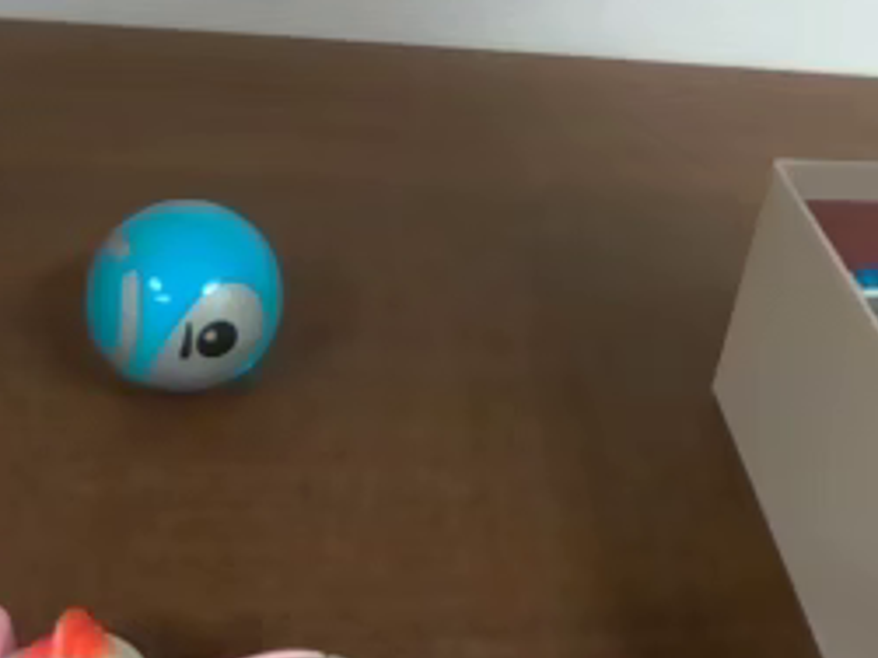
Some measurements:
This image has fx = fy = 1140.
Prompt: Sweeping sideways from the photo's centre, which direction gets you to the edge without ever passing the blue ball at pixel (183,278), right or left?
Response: right

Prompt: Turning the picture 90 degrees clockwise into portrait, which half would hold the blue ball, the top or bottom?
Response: top

